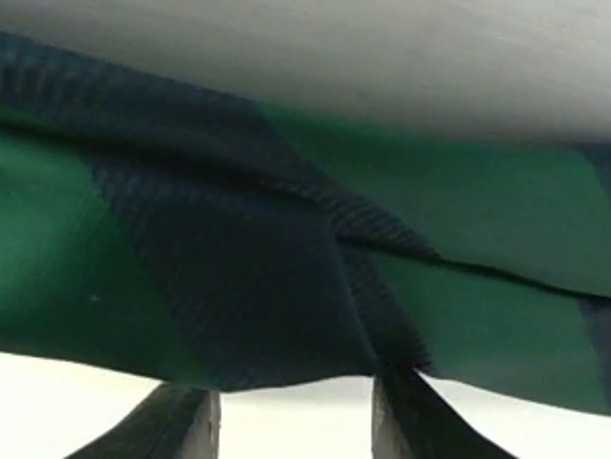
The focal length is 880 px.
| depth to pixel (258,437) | 180mm |
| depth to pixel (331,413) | 171mm |
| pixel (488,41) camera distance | 86mm |
